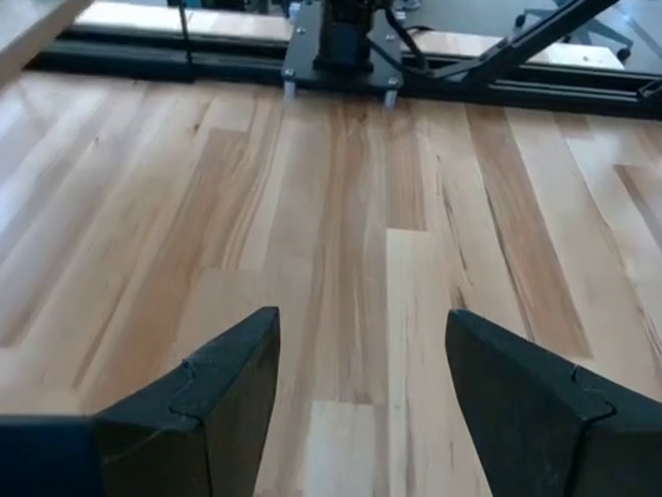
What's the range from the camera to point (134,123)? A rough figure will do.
approx. 423 millimeters
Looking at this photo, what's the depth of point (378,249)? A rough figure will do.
approx. 333 millimeters
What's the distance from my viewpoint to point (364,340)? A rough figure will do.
approx. 280 millimeters
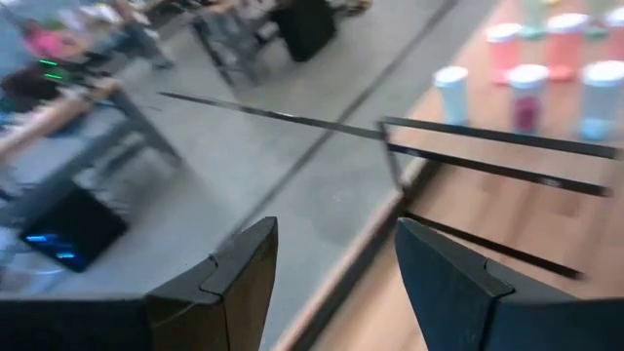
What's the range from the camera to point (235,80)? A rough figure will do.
approx. 3771 millimeters
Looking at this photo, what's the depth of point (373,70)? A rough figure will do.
approx. 2651 millimeters
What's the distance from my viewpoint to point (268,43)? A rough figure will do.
approx. 3650 millimeters
